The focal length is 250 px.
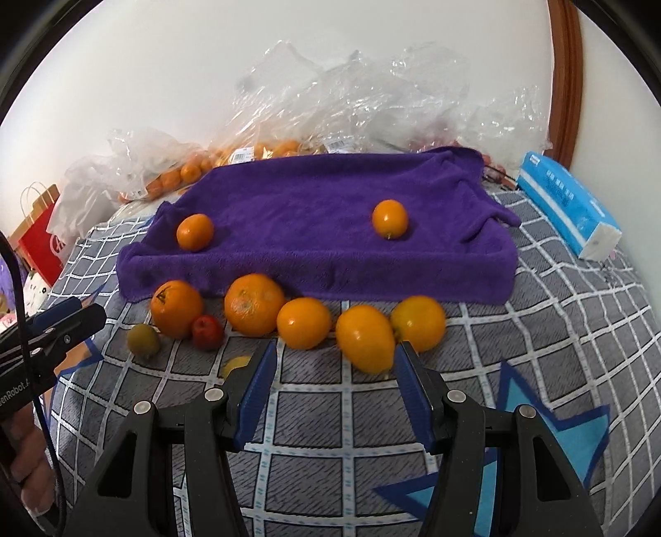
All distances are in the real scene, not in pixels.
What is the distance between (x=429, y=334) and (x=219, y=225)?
0.24 m

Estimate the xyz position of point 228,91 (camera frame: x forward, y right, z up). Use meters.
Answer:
(0.353, -0.204, 0.362)

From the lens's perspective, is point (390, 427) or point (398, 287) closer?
point (390, 427)

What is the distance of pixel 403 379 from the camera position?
0.10 metres

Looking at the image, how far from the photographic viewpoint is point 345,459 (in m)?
0.11

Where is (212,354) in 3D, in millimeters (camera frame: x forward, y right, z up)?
(156, -84, -50)

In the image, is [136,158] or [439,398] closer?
[439,398]

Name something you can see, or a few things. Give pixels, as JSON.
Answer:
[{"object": "purple towel", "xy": [314, 247]}]

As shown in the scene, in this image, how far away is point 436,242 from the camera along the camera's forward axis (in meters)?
0.21

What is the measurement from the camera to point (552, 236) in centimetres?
19.8

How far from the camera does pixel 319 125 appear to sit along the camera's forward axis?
0.34 meters

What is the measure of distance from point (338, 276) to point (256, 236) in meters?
0.11

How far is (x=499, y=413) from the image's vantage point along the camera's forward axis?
0.07 meters

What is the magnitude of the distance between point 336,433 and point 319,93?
43.9cm

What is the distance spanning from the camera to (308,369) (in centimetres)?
14.6

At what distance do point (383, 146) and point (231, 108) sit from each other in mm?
262

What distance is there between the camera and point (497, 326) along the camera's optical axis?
0.501 ft

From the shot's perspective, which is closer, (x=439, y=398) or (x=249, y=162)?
(x=439, y=398)
